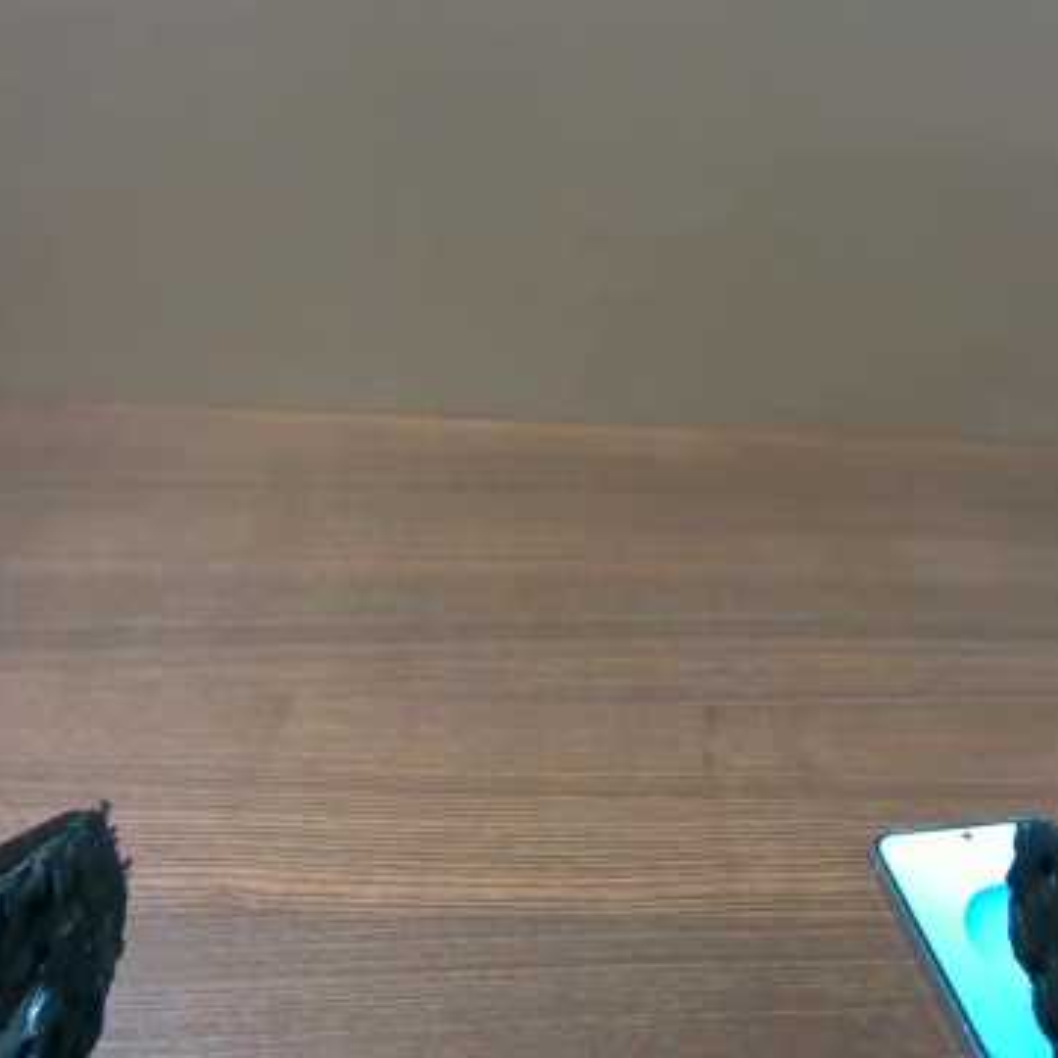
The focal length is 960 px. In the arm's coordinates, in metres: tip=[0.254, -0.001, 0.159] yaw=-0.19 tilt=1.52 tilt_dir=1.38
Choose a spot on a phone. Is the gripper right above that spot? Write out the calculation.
Phone: pixel (941, 865)
Where the gripper would land: below the image
Offset right in the image ≈ 0.128 m
Offset up in the image ≈ 0.152 m
Image right, in the arm's axes = (cos(yaw), sin(yaw)) = (cos(-0.19), sin(-0.19)) = (0.982, -0.189)
Image up, in the arm's axes = (-sin(yaw), cos(yaw)) = (0.189, 0.982)
Move = offset right * image right + offset up * image up = 0.128 * (0.982, -0.189) + 0.152 * (0.189, 0.982) = (0.154, 0.125) m
Target = tip + move = (0.254, -0.001) + (0.154, 0.125) = (0.408, 0.124) m
Length of the move = sqrt(0.154^2 + 0.125^2) = 0.198 m
Lined up (within 0.02 m)? 0.198 >= 0.02, so no
